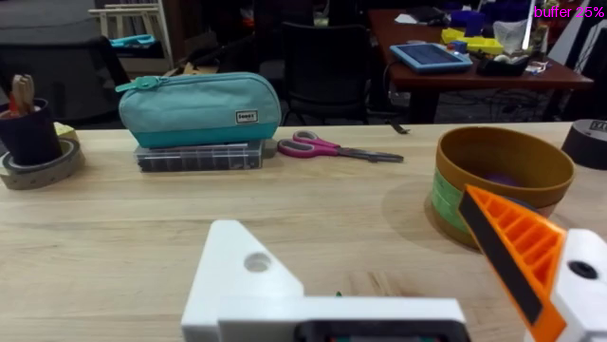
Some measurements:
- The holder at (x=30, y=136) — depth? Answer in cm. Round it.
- Along the camera's viewing axis, the holder at (x=30, y=136) is 52cm out.
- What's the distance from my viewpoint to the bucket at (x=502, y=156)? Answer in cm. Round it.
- The range from the camera to the bucket at (x=502, y=156) is 45cm.
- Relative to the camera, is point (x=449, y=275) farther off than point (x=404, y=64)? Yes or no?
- no
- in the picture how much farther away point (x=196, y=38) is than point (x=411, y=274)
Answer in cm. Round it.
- The extra depth of point (x=196, y=38) over point (x=411, y=274) is 359cm.
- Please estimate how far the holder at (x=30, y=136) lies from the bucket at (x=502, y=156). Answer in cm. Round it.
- The direct distance between the holder at (x=30, y=136) and the bucket at (x=502, y=156) works out to 67cm.
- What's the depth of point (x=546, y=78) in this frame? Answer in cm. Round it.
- The image puts point (x=546, y=78) at a depth of 129cm.
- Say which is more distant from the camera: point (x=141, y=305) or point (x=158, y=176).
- Given point (x=141, y=305) and point (x=158, y=176), the farther one from the lens is point (x=158, y=176).
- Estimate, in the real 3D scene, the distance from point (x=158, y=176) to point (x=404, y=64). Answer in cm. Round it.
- The real-world distance between point (x=158, y=176) and point (x=404, y=64) is approximately 119cm.
